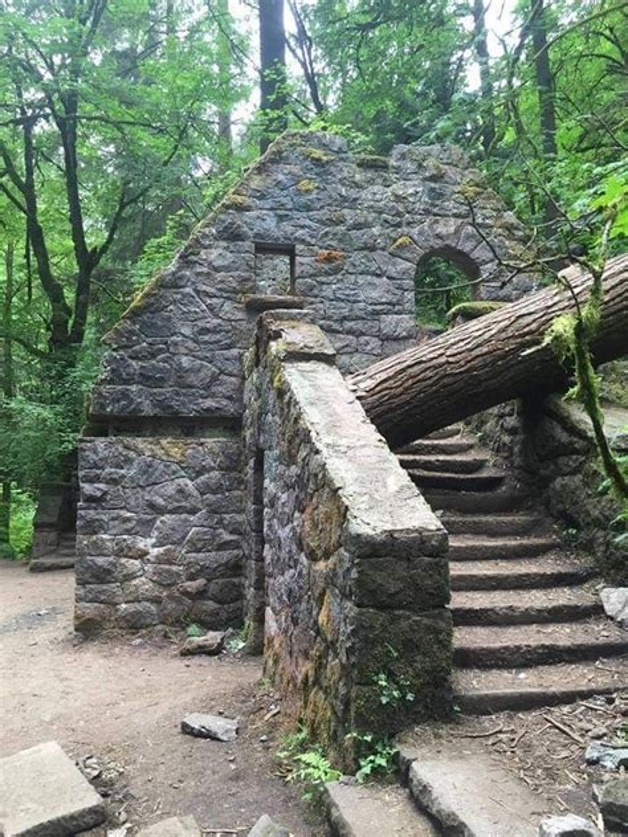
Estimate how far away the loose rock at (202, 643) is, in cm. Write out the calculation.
Opposite edges: (179, 647), (224, 646)
Actual size ≈ 35.7 cm
Size in the image = √((224 - 179)² + (647 - 646)²) = 45 px
Focal length ≈ 650 px
Depth = focal length × actual size / size in the image = 650 × 35.7 / 45 = 515.7 cm
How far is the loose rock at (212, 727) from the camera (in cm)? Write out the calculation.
Opposite edges: (181, 721), (238, 732)
Actual size ≈ 31.8 cm
Size in the image = √((238 - 181)² + (732 - 721)²) = 58 px
Depth = focal length × actual size / size in the image = 650 × 31.8 / 58 = 356.4 cm
